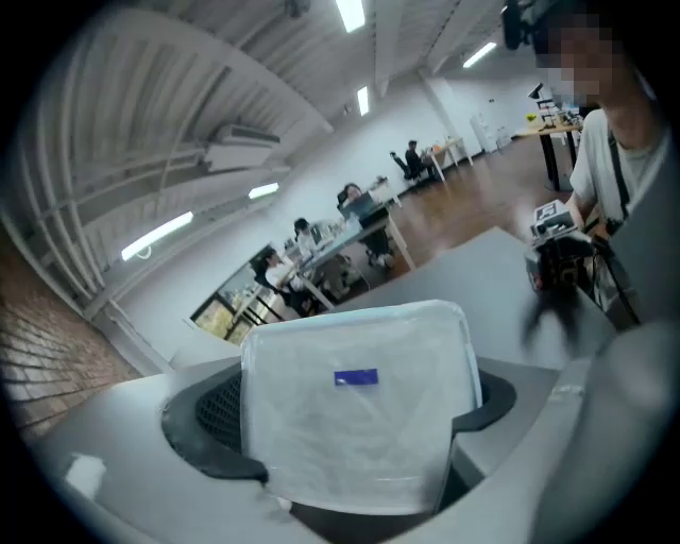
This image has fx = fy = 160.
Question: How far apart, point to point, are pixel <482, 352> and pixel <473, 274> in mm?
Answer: 284

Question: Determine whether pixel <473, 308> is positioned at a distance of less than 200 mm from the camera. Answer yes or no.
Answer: no

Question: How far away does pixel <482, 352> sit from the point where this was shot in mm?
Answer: 297

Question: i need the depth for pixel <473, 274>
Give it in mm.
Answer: 472

